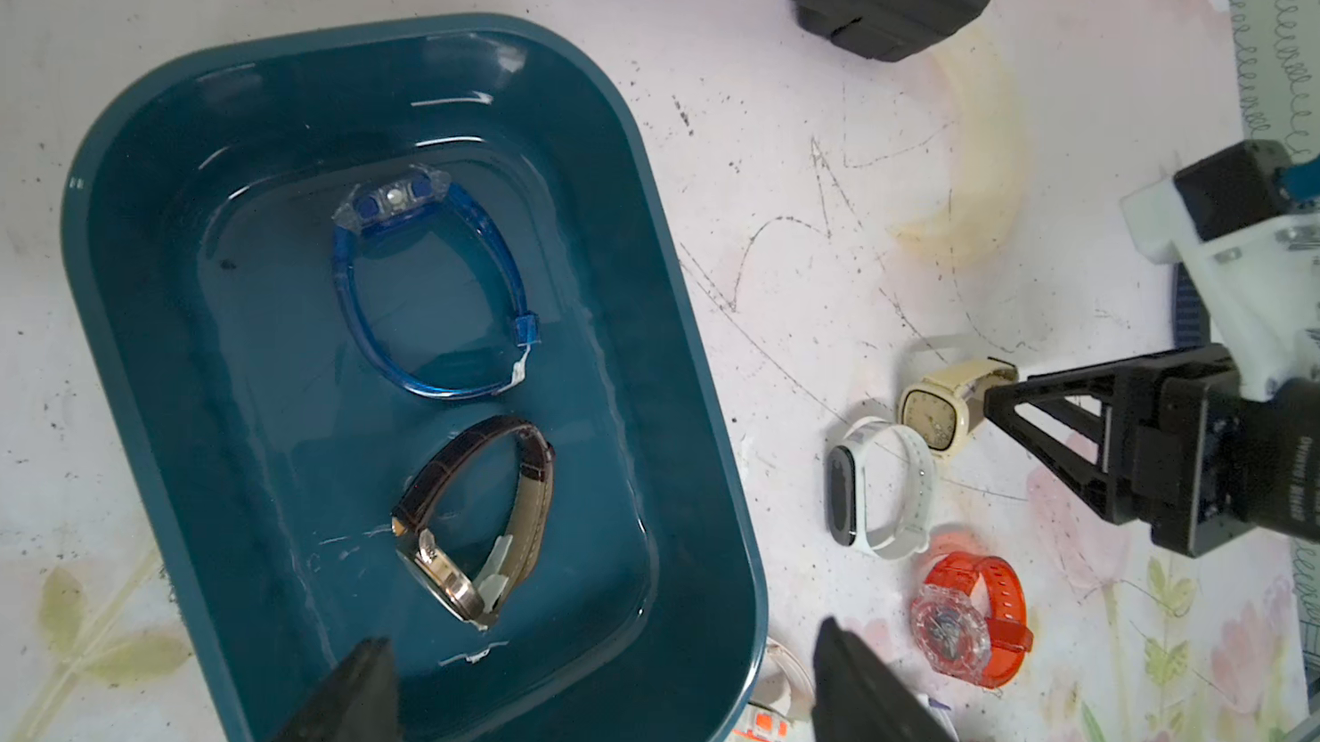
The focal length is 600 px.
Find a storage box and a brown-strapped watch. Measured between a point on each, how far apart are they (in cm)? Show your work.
Storage box: at (153, 329), depth ≈ 16.9 cm
Brown-strapped watch: at (444, 575), depth ≈ 20.8 cm
Offset in the image plane ≈ 10.7 cm
Depth offset = 20.8 - 16.9 = 3.9 cm
Straight-line distance = √(offset in the image plane² + depth offset²) = √(10.7² + 3.9²) = 11.4 cm
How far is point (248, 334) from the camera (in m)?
0.213
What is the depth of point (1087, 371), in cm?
27.6
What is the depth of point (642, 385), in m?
0.244
